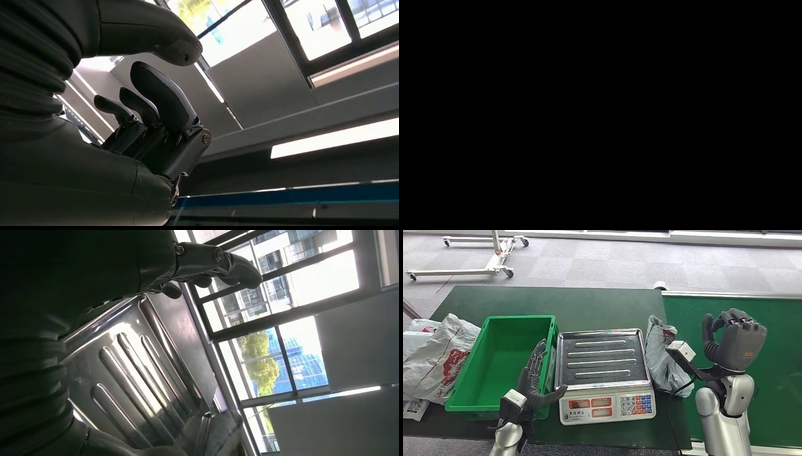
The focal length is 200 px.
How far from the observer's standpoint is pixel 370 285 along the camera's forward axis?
189.7 cm

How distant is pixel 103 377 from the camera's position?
0.241m

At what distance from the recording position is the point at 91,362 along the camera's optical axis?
9.07 inches

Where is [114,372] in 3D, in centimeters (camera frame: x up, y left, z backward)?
(-3.9, 11.0, -26.0)

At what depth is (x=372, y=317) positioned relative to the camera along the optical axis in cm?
194.2

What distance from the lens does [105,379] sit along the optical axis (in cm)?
24.3

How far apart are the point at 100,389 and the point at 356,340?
2.454 metres

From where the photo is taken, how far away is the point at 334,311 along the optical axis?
2035 mm

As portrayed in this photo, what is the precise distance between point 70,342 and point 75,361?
0.070 feet

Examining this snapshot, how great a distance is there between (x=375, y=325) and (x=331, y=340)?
0.393 meters

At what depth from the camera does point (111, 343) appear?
0.877ft

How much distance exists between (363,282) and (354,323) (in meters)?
0.388

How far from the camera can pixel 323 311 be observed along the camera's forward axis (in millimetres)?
2070

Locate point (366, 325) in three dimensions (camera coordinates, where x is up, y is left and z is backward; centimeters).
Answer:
(15.3, -163.6, -196.9)

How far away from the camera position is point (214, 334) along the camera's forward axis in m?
2.496

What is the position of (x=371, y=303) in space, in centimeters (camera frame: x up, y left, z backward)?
(36.7, -164.5, -193.1)

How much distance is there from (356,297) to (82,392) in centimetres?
245.2
